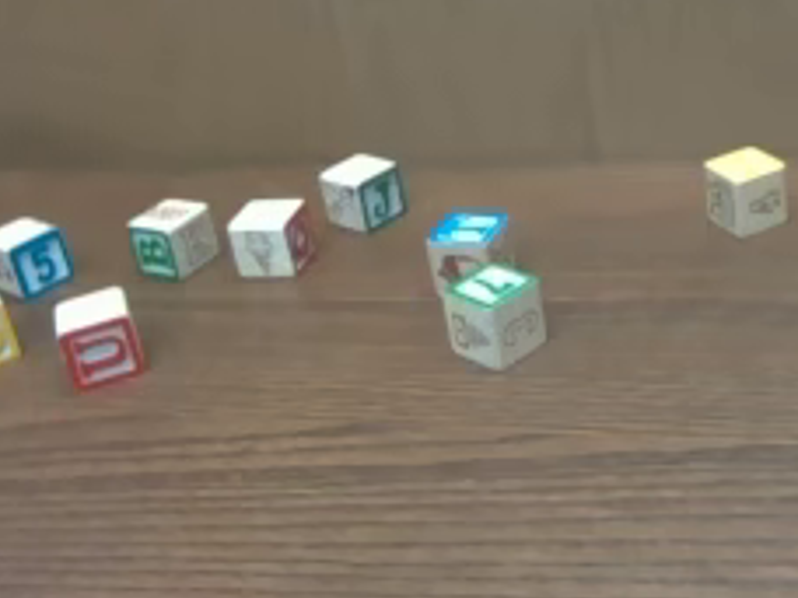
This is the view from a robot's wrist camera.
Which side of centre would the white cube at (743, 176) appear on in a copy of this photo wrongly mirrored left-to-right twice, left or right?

right

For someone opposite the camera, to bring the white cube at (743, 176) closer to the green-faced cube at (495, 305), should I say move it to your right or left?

right

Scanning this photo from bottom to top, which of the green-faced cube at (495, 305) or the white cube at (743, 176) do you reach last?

the white cube

